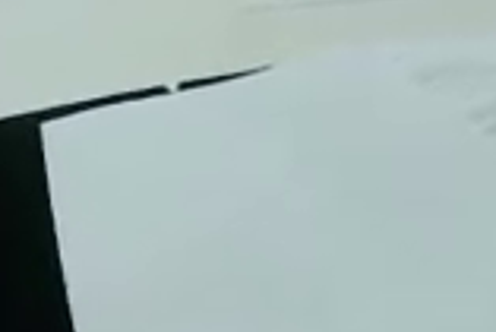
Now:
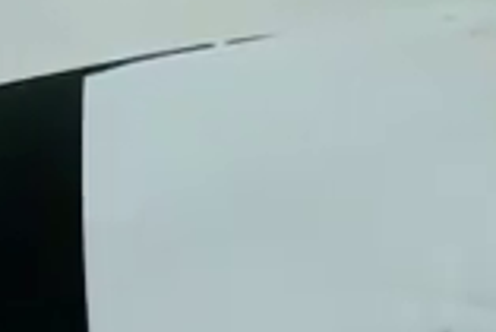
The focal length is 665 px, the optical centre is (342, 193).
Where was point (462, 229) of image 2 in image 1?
[430, 307]
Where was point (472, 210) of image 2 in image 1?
[437, 286]
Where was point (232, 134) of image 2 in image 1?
[200, 198]
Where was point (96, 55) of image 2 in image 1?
[46, 96]
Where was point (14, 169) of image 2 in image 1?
out of view
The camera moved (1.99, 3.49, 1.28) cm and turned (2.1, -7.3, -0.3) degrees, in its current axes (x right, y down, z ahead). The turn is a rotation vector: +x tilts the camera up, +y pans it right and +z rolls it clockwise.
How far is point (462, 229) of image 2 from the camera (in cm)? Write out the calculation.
Match in image 1: (430, 307)
Lens distortion: small
Corrected for the turn = (430, 307) rotated by (-2.1, 7.3, 0.3) degrees = (518, 336)
Parallax in y = 336 - 229 = 107 px
Pixels from centre = 336 - 193 = 143 px
Depth = (focal length * move down - pixels from centre * move ahead) / parallax = (665 * 3.49 - 143 * 1.28) / 107 = (2320.85 - 183.04) / 107 = 2137.81 / 107 = 20.0 cm
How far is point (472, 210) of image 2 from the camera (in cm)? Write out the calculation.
Match in image 1: (437, 286)
Lens distortion: small
Corrected for the turn = (437, 286) rotated by (-2.1, 7.3, 0.3) degrees = (526, 315)
Parallax in y = 315 - 210 = 105 px
Pixels from centre = 315 - 193 = 122 px
Depth = (focal length * move down - pixels from centre * move ahead) / parallax = (665 * 3.49 - 122 * 1.28) / 105 = (2320.85 - 156.16) / 105 = 2164.69 / 105 = 20.6 cm
